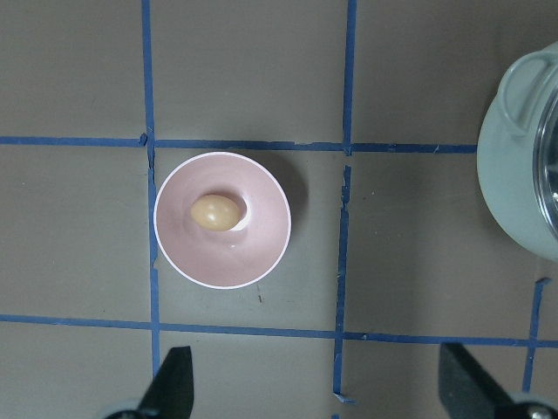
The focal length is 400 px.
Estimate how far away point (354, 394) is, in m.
0.529
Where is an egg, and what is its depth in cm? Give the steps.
Location: (215, 213)
Edge pixels: (190, 212), (240, 212)
Span in the image = 240 − 190 = 50 px
Actual span ≈ 5.8 cm
Distance from the camera = focal length × actual span ÷ span in the image = 400 × 5.8 ÷ 50 = 46.4 cm
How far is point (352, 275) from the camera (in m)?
0.505
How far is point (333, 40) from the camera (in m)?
0.465
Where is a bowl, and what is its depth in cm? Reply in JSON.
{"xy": [233, 257], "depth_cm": 49.4}
